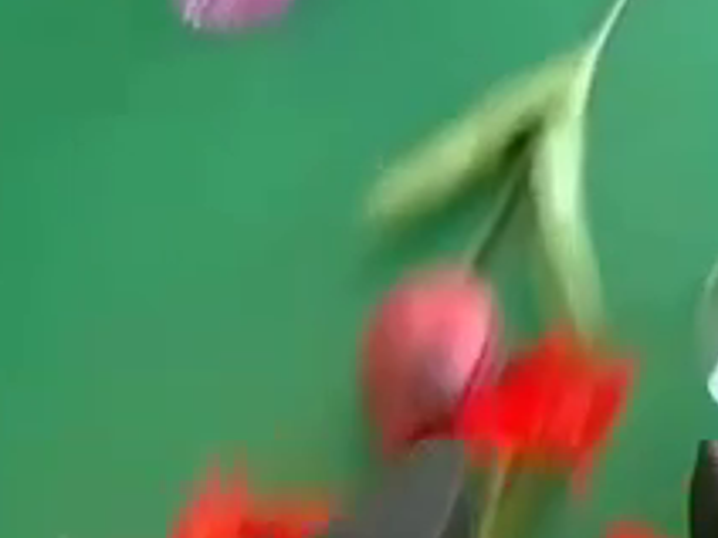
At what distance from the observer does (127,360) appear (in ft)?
0.97

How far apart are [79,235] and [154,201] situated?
0.02 metres

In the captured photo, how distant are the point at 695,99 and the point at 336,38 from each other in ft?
0.39

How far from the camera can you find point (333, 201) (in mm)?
324

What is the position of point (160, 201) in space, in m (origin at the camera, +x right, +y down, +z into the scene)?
(-0.056, -0.019, 0.321)

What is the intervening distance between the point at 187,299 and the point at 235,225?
2.7 centimetres

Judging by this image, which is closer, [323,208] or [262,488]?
[262,488]

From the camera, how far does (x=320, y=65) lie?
34.9 centimetres

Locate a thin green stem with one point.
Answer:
(489,516)

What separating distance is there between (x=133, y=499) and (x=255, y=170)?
0.10 m

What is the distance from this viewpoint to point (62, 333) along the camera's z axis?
0.30 meters

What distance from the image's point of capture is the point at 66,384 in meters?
0.29

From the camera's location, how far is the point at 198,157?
32.9 cm

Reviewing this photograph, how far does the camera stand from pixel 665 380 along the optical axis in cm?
30.1

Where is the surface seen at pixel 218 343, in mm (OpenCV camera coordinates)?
(-37, 20, 300)

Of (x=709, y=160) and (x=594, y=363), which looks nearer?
(x=594, y=363)

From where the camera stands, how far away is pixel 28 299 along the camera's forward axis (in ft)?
1.00
